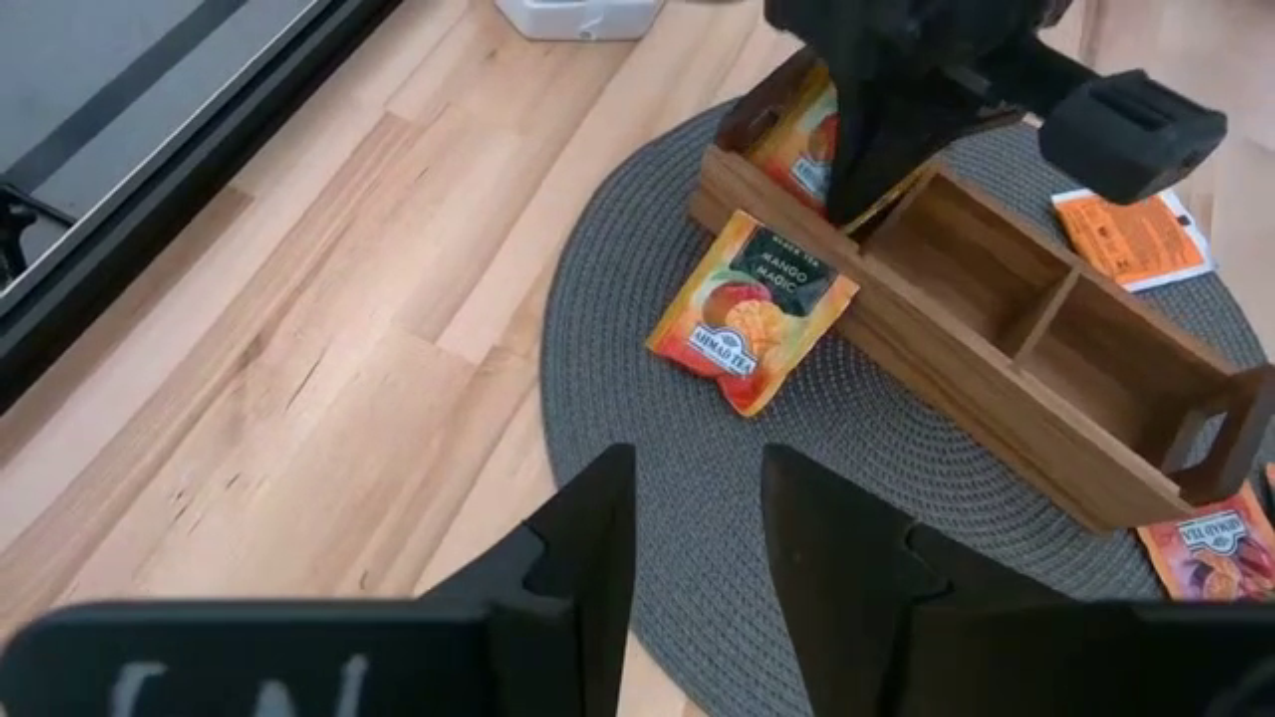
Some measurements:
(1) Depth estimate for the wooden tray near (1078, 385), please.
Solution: I'd estimate 30.6 centimetres.
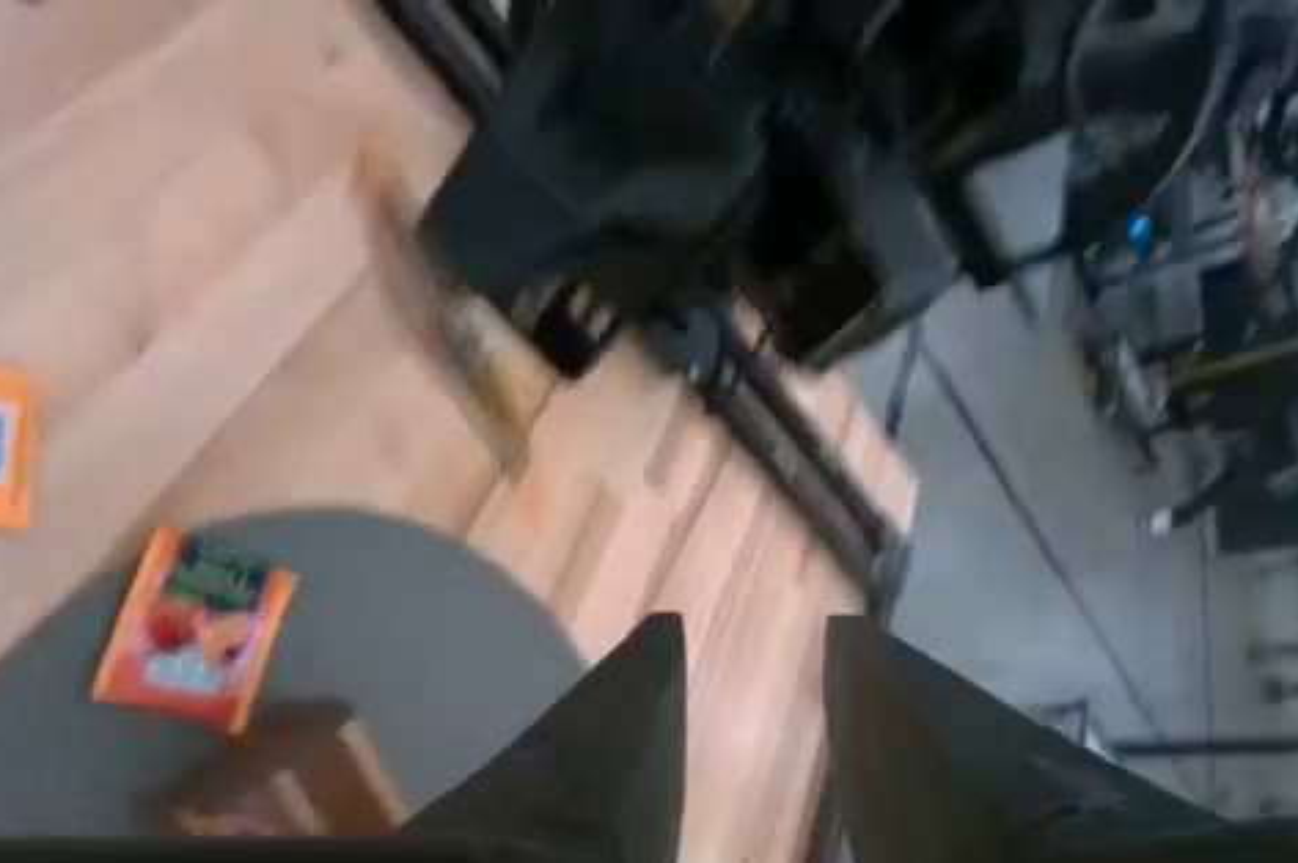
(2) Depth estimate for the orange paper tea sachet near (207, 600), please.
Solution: I'd estimate 39.8 centimetres.
